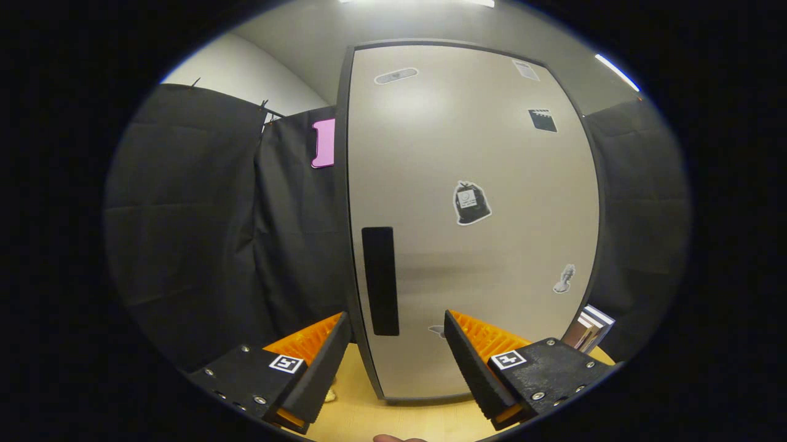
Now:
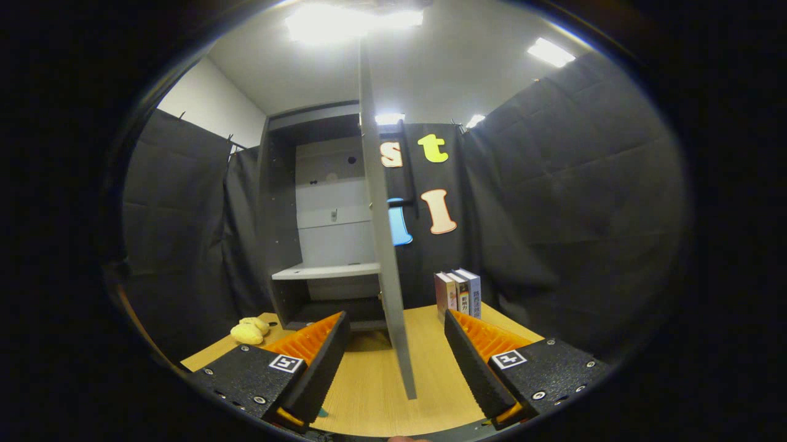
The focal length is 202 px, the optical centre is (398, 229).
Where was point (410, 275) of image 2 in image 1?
hidden
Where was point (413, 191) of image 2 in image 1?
hidden
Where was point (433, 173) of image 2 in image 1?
hidden
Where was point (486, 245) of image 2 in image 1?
hidden
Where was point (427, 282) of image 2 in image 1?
hidden
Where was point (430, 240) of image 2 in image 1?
hidden
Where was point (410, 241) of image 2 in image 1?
hidden
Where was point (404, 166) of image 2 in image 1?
hidden
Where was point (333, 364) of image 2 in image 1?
on the gripper
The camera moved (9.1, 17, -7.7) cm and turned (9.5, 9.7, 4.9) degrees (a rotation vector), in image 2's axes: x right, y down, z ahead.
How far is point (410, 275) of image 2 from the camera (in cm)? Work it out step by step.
Match in image 1: hidden, so can't triangulate
Depth: about 105.1 cm
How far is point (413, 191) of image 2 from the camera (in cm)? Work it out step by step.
Match in image 1: hidden, so can't triangulate
Depth: about 110.9 cm
